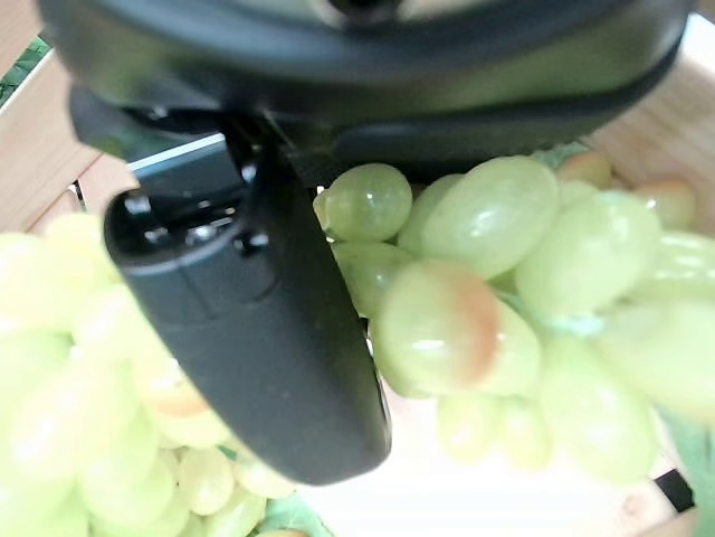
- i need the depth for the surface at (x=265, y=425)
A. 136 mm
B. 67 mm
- B
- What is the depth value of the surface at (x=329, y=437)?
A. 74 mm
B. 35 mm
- A
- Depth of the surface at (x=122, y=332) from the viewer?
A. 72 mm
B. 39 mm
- A
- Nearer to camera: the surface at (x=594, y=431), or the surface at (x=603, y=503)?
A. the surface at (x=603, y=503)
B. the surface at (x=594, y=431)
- B
